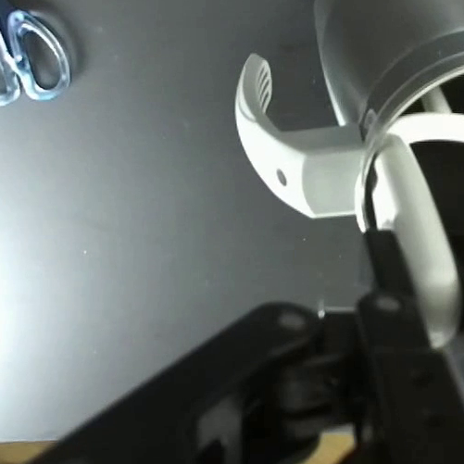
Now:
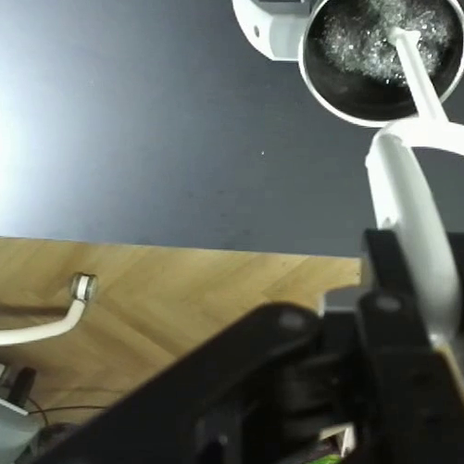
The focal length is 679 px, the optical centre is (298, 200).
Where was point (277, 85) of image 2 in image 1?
[316, 237]
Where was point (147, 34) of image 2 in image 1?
[151, 191]
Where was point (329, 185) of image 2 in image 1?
hidden
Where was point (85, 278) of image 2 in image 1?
hidden
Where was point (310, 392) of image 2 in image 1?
on the gripper
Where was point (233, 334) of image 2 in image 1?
on the gripper
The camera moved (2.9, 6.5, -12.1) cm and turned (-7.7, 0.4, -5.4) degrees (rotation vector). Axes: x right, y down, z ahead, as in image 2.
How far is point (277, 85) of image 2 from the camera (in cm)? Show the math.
Same point in image 1: (316, 237)
Lens distortion: small
Corrected for the turn = (316, 237) rotated by (7.7, -0.4, 5.4) degrees = (312, 147)
Shift in y = 147 - 85 = 62 px
Pixels from centre = 147 - 200 = -53 px
Depth = (focal length × move down - pixels from centre × move ahead) / shift = (679 × 6.5 - (-53) × (-12.1)) / 62 = (4413.5 - 641.3) / 62 = 3772.2 / 62 = 60.8 cm
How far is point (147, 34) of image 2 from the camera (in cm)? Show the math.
Same point in image 1: (151, 191)
Lens distortion: small
Corrected for the turn = (151, 191) rotated by (7.7, -0.4, 5.4) degrees = (150, 85)
Shift in y = 85 - 34 = 51 px
Pixels from centre = 85 - 200 = -115 px
Depth = (focal length × move down - pixels from centre × move ahead) / shift = (679 × 6.5 - (-115) × (-12.1)) / 51 = (4413.5 - 1391.5) / 51 = 3022 / 51 = 59.3 cm
